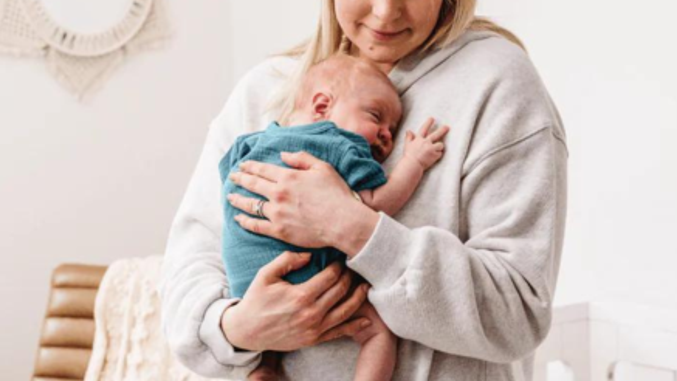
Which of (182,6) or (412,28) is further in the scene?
(182,6)

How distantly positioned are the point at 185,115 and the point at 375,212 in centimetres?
190

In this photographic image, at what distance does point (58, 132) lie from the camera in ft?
8.67

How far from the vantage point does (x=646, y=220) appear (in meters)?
2.12

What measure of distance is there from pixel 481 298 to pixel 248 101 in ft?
1.34

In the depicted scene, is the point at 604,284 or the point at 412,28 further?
the point at 604,284

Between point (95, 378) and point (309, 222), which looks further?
point (95, 378)

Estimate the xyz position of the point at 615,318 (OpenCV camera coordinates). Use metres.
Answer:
(0.52, 0.24, 2.09)

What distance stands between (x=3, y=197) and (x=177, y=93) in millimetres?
536

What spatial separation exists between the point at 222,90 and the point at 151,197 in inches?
13.7

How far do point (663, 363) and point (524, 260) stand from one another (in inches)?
41.9

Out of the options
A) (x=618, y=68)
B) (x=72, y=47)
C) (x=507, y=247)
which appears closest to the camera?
(x=507, y=247)

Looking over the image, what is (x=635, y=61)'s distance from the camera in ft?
6.91

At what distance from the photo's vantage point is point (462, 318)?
104cm

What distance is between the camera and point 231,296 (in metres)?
1.19

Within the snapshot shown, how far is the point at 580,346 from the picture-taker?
6.89 ft

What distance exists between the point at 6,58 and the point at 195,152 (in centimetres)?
58

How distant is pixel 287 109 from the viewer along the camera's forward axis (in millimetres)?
1240

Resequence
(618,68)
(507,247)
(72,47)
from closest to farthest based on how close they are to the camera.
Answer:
(507,247), (618,68), (72,47)

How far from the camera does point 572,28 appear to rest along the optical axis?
221cm

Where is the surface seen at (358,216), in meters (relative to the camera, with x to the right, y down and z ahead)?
(0.02, 0.02, 1.06)

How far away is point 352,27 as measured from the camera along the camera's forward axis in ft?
3.95

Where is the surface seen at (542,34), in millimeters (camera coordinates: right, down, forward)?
(418, -319, 2261)
